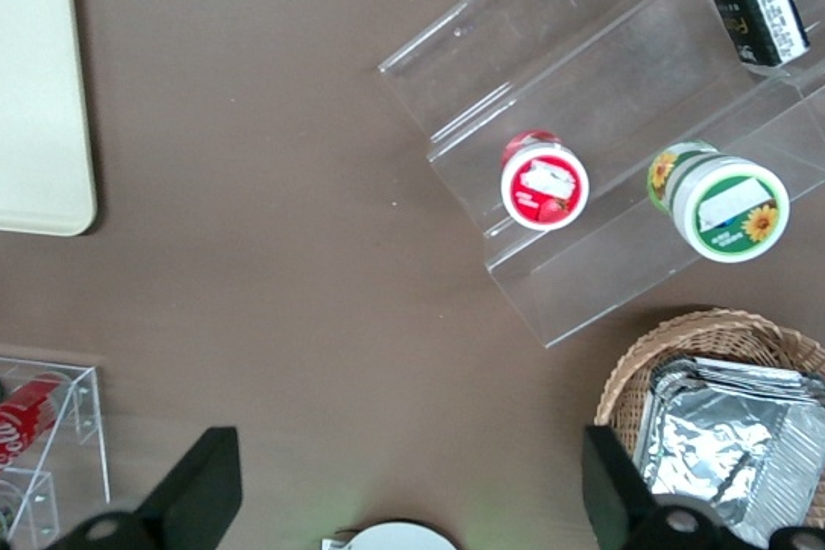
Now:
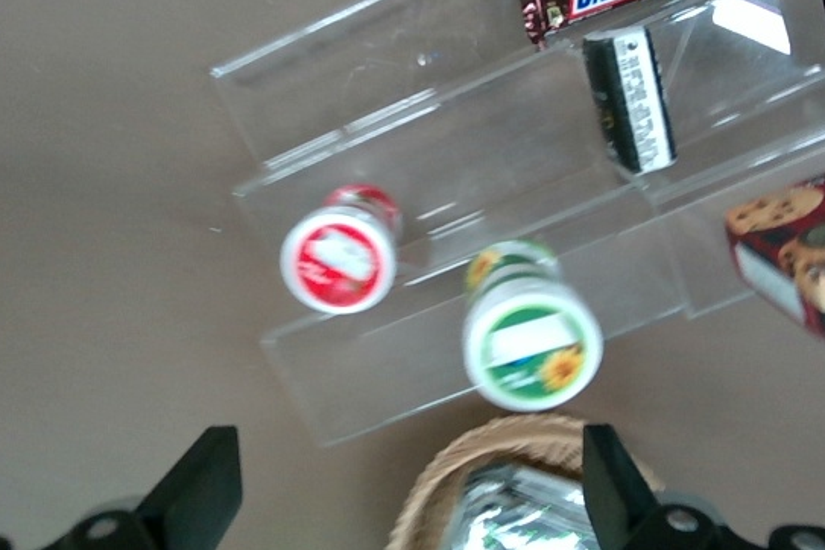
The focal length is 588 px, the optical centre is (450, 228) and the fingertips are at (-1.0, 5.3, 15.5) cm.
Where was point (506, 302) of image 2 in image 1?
[708, 177]
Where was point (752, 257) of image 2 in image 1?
out of view
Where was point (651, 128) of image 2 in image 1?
[784, 24]
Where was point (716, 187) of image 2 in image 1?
out of view
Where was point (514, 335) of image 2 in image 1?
[719, 201]
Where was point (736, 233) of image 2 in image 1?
out of view
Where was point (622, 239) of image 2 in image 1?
[771, 126]
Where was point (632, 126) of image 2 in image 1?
[768, 26]
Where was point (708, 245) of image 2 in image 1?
out of view
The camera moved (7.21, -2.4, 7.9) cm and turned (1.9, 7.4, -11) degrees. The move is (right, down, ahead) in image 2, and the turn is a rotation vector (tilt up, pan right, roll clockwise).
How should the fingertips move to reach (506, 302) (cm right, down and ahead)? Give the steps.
Same point in image 1: (708, 177)
Lens distortion: small
With the camera's turn undone = (708, 177) rotated by (-1.9, -7.4, 11) degrees = (625, 239)
Parallax in x = 625 - 506 = 119 px
Pixels from centre = 625 - 450 = 175 px
Depth = (focal length * move right - pixels from centre * move ahead) / parallax = (588 * 7.21 - 175 * 7.9) / 119 = (4239.48 - 1382.5) / 119 = 2856.98 / 119 = 24.0 cm
Right of the camera = (x - centre x) * depth / focal length = (506 - 450) * 24.0 / 588 = 2.3 cm
Down from the camera = (y - centre y) * depth / focal length = (302 - 228) * 24.0 / 588 = 3.0 cm
Offset = (right, down, depth) - fingertips = (2.3, 3.0, 24.0) - (-1.0, 5.3, 15.5) = (3.3, -2.3, 8.5) cm
Would the fingertips close on that exact spot? no
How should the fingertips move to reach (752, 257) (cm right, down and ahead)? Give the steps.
Same point in image 1: out of view, so can't triangulate
Depth by eye ≈ 28.4 cm
Right of the camera = (x - centre x) * depth / focal length = (752 - 450) * 28.4 / 588 = 14.6 cm
Down from the camera = (y - centre y) * depth / focal length = (257 - 228) * 28.4 / 588 = 1.4 cm
Offset = (right, down, depth) - fingertips = (14.6, 1.4, 28.4) - (-1.0, 5.3, 15.5) = (15.6, -3.9, 12.9) cm
Would the fingertips close on that exact spot? no
